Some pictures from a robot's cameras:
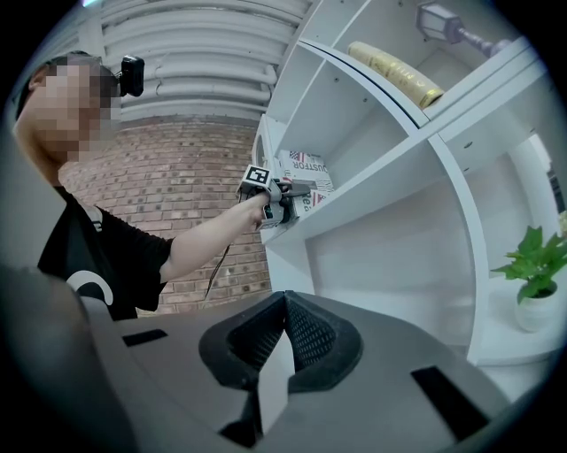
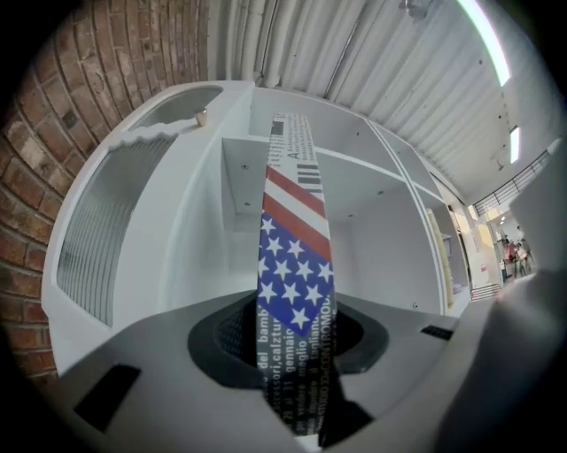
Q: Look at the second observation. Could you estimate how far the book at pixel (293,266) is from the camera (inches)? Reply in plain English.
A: The camera is 3.0 inches from the book at pixel (293,266).
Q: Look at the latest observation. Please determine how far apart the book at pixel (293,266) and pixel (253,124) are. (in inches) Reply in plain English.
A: About 19.8 inches.
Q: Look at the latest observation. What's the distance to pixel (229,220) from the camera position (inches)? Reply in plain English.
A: Pixel (229,220) sits about 11.2 inches away.
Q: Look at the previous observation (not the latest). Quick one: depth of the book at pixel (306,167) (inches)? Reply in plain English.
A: 17.2 inches.
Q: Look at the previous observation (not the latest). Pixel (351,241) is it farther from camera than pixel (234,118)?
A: no
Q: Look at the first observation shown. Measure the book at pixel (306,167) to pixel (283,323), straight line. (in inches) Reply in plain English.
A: That's roughly 17.7 inches.
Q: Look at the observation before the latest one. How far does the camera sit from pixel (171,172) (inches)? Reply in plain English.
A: About 27.3 inches.
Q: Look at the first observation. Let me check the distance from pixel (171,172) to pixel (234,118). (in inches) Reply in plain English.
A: Around 31.8 inches.
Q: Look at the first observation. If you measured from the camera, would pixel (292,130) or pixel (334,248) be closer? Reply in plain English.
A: Pretty sure it's pixel (292,130).
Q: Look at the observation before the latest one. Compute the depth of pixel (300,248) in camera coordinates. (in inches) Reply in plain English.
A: That's 29.4 inches.
